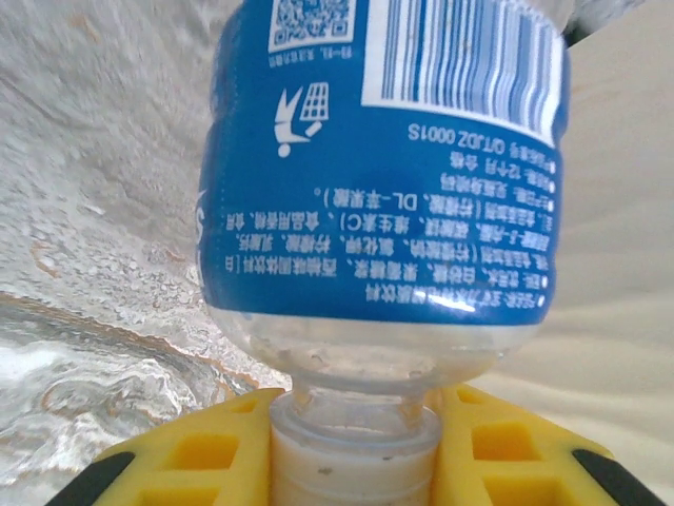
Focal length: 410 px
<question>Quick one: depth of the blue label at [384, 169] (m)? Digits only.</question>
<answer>0.056</answer>
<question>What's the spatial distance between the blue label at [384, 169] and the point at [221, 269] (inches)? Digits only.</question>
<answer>1.2</answer>
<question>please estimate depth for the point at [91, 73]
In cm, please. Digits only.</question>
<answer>19.0</answer>
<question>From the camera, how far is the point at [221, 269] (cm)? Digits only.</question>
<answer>6.5</answer>
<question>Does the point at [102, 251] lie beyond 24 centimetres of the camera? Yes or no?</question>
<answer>No</answer>
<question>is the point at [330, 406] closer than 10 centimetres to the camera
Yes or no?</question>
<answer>Yes</answer>
